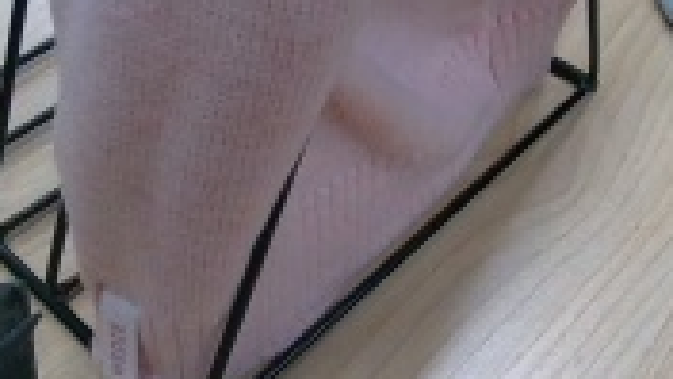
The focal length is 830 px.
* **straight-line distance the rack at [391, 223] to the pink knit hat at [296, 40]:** 4.7 inches.
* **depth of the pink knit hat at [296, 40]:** 4.8 inches.
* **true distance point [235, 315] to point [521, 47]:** 5.6 inches.
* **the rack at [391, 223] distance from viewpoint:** 9.3 inches.
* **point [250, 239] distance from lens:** 6.5 inches.
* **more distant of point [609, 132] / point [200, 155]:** Point [609, 132].
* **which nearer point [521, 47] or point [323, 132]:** Point [323, 132].
